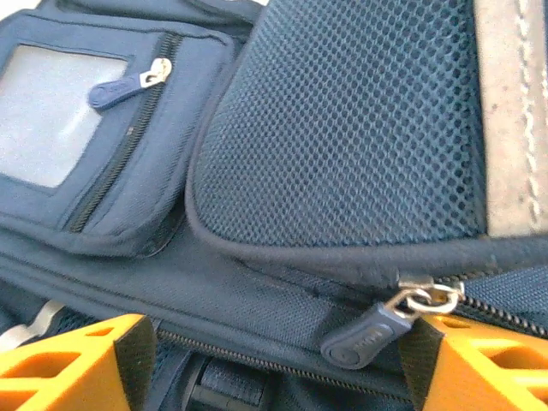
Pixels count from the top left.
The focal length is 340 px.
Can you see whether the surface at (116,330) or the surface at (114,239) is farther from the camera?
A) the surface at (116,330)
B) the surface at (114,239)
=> B) the surface at (114,239)
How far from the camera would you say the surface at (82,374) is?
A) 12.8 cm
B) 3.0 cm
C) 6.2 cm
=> C) 6.2 cm
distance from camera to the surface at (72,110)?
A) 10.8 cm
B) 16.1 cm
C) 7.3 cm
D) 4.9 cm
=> B) 16.1 cm
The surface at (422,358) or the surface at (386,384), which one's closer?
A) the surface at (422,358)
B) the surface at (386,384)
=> A) the surface at (422,358)
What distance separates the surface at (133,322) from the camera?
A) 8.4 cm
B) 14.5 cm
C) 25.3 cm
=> A) 8.4 cm
